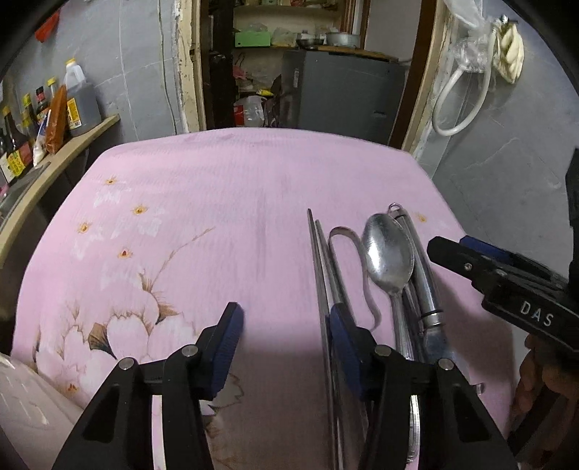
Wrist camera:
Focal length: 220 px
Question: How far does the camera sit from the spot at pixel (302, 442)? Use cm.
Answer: 8.1 centimetres

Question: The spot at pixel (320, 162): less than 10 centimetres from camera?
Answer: no

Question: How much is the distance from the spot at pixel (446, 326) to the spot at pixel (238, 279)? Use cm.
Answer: 15.0 centimetres

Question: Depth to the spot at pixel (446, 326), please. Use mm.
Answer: 123 millimetres

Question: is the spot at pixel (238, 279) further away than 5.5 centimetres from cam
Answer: yes

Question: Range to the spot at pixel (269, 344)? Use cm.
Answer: 11.5 centimetres

